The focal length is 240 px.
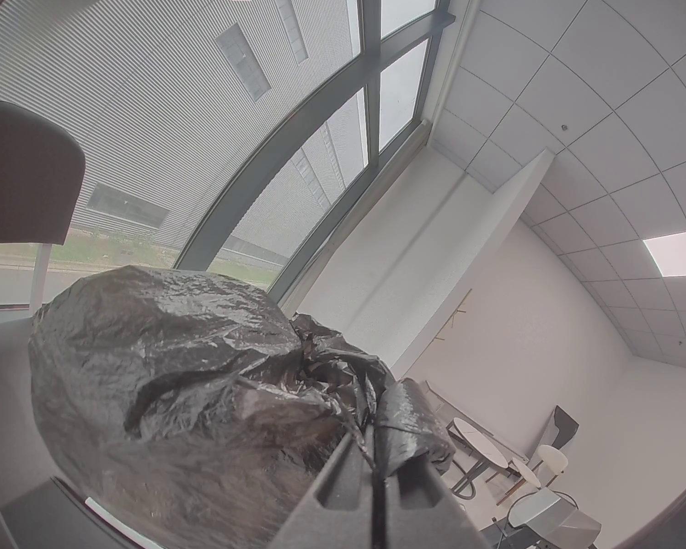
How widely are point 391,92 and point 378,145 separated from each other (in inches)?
23.38

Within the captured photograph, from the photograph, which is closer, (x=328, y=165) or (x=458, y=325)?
(x=328, y=165)

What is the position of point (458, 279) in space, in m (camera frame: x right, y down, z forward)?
(0.850, 0.031, 1.628)

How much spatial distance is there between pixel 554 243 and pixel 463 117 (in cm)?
200.2

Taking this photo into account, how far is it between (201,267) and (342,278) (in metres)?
1.870

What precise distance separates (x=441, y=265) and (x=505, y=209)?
116.9 centimetres

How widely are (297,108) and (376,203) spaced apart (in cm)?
173.7

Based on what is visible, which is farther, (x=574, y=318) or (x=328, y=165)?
(x=574, y=318)

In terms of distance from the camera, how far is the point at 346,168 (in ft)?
7.471

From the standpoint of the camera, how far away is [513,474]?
6.437 ft

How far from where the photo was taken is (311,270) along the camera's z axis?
271.6cm

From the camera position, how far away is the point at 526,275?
252.9cm

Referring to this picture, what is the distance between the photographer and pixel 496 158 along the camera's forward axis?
2089 millimetres

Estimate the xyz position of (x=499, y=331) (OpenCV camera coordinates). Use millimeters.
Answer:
(1938, 697, 2494)

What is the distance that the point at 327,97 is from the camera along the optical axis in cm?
121.2

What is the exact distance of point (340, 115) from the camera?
156.0 centimetres

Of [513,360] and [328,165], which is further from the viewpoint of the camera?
[513,360]

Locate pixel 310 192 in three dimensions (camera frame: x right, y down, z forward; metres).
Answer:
(-0.291, -0.723, 2.049)

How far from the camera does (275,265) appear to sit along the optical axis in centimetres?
242.8

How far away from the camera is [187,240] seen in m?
1.234

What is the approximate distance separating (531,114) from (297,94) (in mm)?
1782
